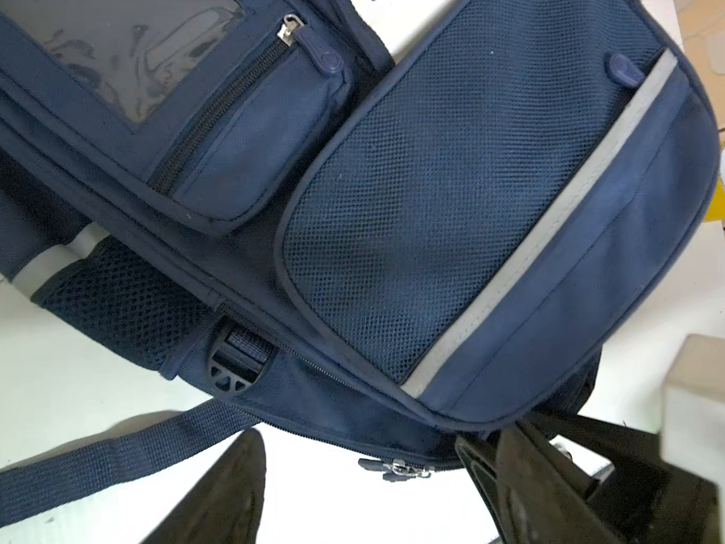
[request] Which way to the backpack strap seen at (17, 493) from the tool tip, left or right? Answer in JSON.
[reply] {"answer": "left"}
[request] Give me the fingertip distance to the bag seen at (382, 249). Report lengths in centimetres. Answer in JSON.
[reply] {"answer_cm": 8.1}
[request] Going by the picture from the wrist, should the gripper shift up or shift down to point at the backpack strap seen at (17, 493)? Answer in JSON.
[reply] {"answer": "down"}
[request] How far away along the pointing direction is the backpack strap seen at (17, 493) from the gripper fingertips? Report lengths in centimetres. Answer in JSON.
[reply] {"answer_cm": 4.2}
